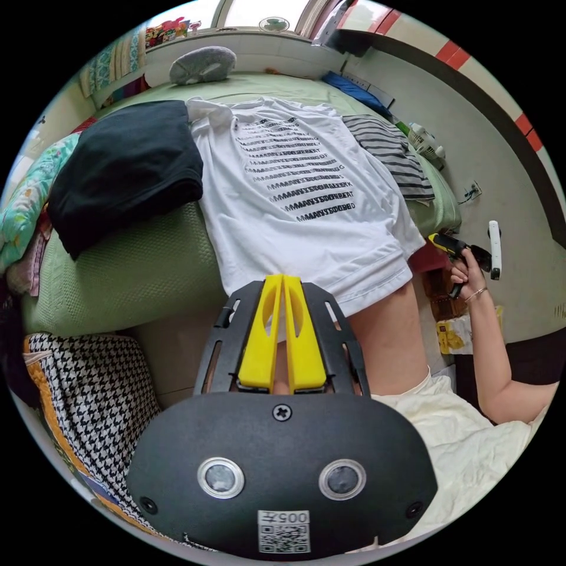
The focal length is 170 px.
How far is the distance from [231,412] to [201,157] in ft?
1.534

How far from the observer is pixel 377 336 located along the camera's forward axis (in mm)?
292

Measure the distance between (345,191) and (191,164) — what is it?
1.233 feet

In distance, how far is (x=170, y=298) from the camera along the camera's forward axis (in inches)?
12.35

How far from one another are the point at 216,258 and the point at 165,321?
2.267ft

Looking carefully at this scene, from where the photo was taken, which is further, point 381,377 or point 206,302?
point 206,302

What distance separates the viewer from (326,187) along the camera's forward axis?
377mm

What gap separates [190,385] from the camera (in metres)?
0.701

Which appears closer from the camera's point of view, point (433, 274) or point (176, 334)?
point (176, 334)

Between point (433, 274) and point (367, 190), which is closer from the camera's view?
point (367, 190)

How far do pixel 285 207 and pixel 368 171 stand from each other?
33.9cm

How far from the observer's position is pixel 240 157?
336 mm

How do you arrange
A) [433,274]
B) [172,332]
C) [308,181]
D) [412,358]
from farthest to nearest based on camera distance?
[433,274], [172,332], [308,181], [412,358]

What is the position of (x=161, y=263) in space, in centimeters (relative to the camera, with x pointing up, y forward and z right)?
(4.7, 28.7, -26.1)

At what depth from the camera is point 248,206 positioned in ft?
1.063

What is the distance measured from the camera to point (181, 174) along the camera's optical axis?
0.213 metres

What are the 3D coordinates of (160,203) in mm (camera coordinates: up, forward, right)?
(147, 220, -225)

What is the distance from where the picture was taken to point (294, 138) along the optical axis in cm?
40.8

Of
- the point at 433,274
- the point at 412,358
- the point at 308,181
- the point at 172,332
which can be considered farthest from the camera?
the point at 433,274

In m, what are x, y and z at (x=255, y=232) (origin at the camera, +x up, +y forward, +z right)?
(0.107, 0.311, -0.061)

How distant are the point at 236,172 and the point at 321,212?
0.735 ft

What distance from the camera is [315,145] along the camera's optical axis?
1.368 feet

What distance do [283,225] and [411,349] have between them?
0.375 meters
